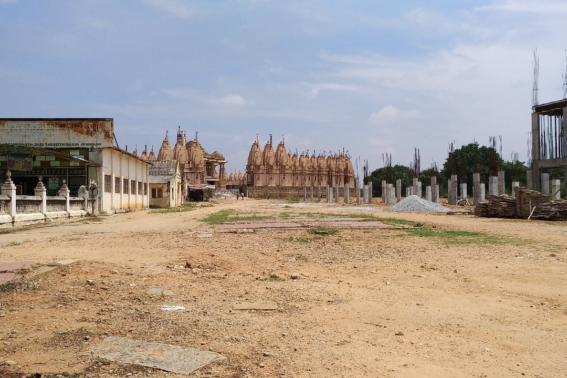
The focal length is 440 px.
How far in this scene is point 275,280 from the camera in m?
6.70

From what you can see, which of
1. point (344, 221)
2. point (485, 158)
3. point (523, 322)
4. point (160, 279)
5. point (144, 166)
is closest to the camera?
point (523, 322)

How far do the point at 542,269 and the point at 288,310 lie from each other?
4826mm

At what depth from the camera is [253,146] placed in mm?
77438

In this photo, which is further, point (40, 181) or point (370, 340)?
point (40, 181)

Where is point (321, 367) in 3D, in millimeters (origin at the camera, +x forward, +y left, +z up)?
(3492, -300, -1406)

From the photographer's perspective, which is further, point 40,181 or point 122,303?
point 40,181

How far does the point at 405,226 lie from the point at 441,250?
21.5 feet

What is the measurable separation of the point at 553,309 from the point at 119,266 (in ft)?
20.5

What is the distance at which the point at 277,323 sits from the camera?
4.61 m

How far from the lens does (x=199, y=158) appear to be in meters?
69.0

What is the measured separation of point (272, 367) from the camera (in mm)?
3465

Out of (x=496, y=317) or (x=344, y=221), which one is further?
(x=344, y=221)

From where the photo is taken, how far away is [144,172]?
39344 millimetres

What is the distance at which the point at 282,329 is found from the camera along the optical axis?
14.4 ft

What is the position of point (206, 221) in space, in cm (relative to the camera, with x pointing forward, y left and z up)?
(1920, 336, -142)

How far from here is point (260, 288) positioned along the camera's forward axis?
616 centimetres

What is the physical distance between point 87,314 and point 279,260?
434 centimetres

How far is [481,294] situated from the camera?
230 inches

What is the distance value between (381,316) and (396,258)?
13.6 ft

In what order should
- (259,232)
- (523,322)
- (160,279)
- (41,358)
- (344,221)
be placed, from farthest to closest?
(344,221) > (259,232) > (160,279) > (523,322) > (41,358)

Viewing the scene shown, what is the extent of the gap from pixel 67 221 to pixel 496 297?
19410 millimetres

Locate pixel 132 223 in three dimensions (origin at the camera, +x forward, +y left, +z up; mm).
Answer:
(18938, 6456, -1493)
